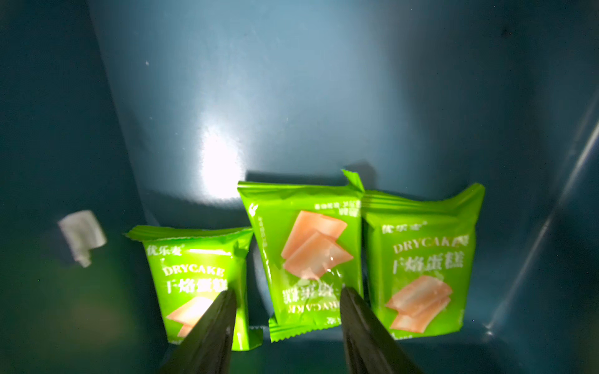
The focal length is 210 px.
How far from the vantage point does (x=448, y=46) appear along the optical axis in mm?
85

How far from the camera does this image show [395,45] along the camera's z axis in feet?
0.277

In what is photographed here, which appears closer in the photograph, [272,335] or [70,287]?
[70,287]

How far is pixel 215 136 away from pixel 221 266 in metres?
0.052

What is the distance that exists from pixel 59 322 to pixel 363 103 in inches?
5.22

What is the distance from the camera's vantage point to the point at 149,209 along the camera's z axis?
10.1 cm

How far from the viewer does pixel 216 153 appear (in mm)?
94

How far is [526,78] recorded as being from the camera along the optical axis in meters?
0.090

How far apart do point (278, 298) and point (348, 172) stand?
6.1cm

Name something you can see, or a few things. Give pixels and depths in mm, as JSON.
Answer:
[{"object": "teal drawer", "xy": [292, 81], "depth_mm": 87}]

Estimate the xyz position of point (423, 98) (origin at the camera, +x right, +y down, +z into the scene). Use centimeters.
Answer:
(5.7, -3.5, 9.1)

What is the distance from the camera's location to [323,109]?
91 millimetres

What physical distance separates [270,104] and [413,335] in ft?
0.414

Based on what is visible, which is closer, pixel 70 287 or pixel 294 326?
pixel 70 287

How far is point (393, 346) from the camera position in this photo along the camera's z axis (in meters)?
0.066

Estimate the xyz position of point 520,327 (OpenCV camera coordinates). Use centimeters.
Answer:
(12.5, 7.3, 11.4)

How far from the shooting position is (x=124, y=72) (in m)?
0.083
